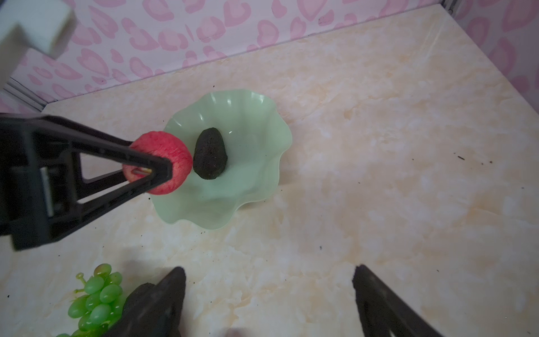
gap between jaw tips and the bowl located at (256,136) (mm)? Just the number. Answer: 261
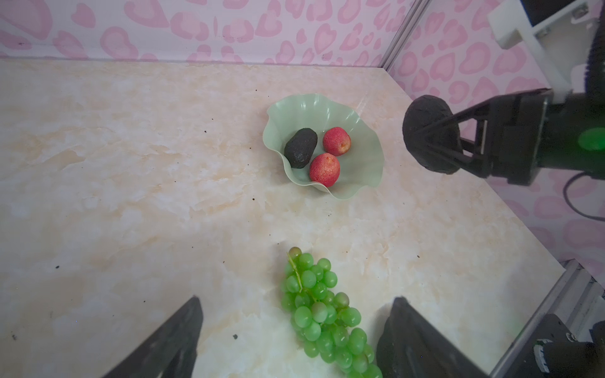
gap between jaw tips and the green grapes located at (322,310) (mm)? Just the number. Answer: 153
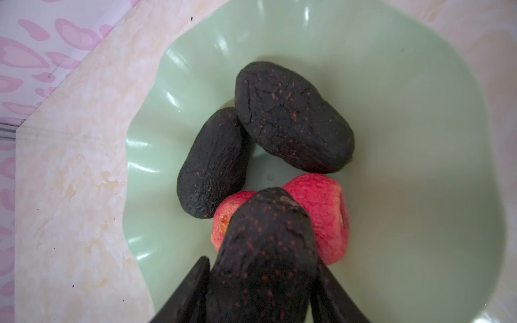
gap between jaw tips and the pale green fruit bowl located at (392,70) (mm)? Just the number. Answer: 117
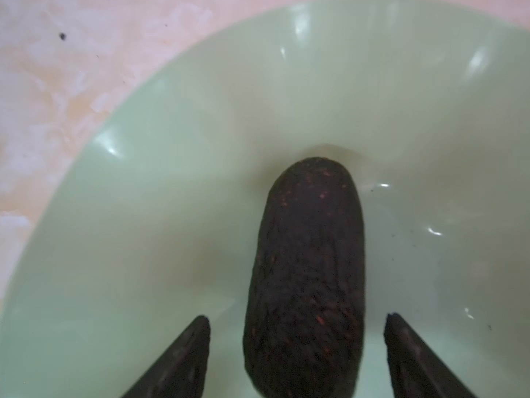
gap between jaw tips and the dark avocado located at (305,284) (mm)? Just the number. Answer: 20
